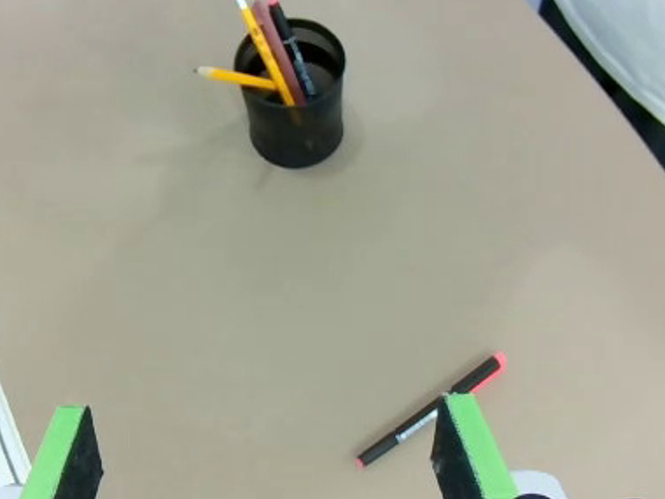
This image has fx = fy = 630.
> How much distance separates the camera from the black pen @ (405,433)? (Unit: cm)
Roughly 45.0 centimetres from the viewpoint.
> How far would I have to move to get from the pen holder @ (294,116) to the black pen @ (405,433) in a straight line? (Unit: cm)
The distance is about 24.5 centimetres.
> Can you tell if the brown tabletop @ (118,240) is more than 100 centimetres away from the camera? Answer yes or no.
no
> Say the depth of the pen holder @ (294,116). (Unit: cm)
Somewhere near 45.6 centimetres.
> Which one is more distant from the lens: the spot at pixel (151,123) or the spot at pixel (279,440)?
The spot at pixel (151,123), by depth.
